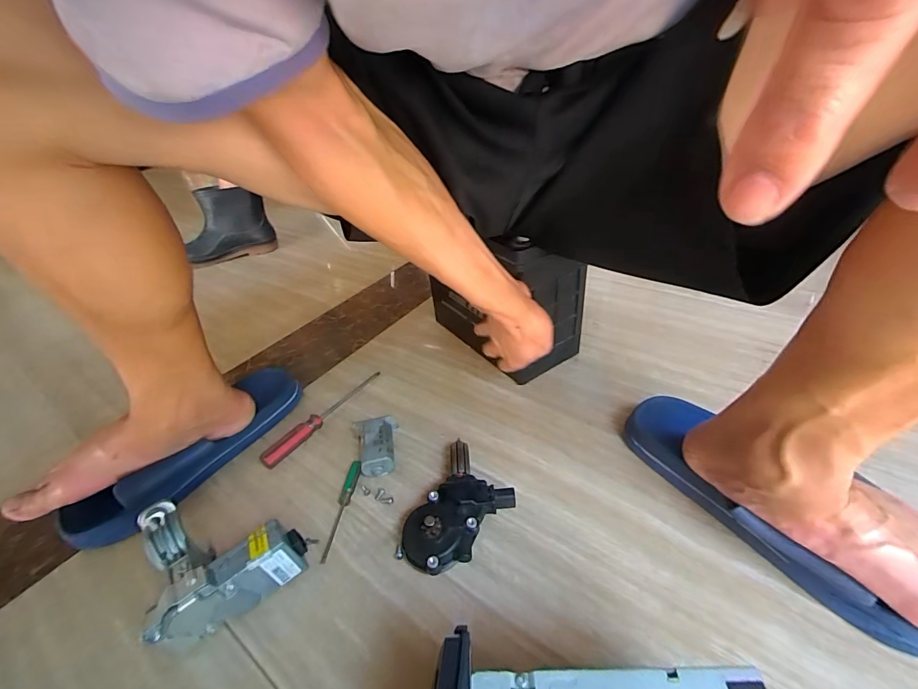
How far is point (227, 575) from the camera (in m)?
0.337
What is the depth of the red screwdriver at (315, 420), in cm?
56.3
